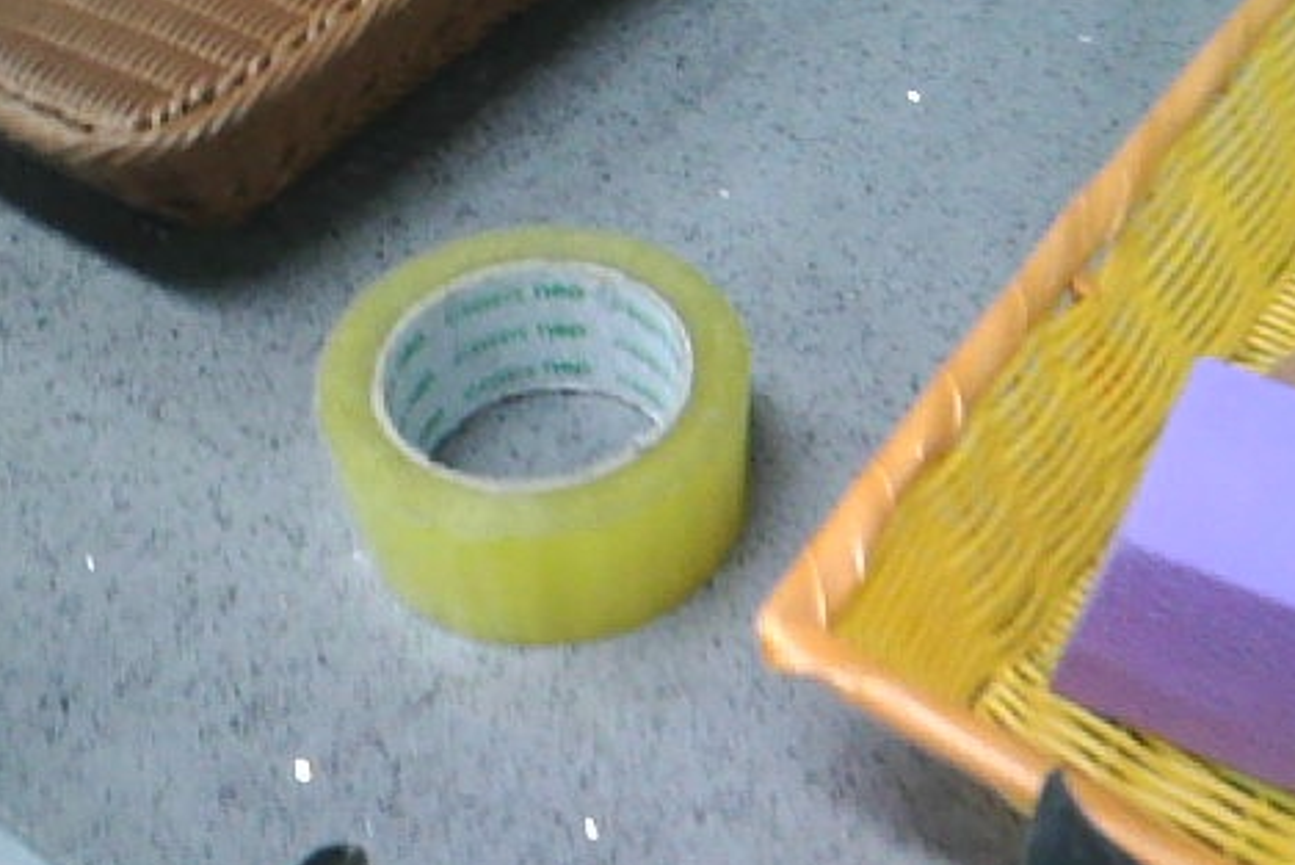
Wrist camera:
<question>the tape how wide
(Unit: inches) Digits only.</question>
<answer>4.1</answer>
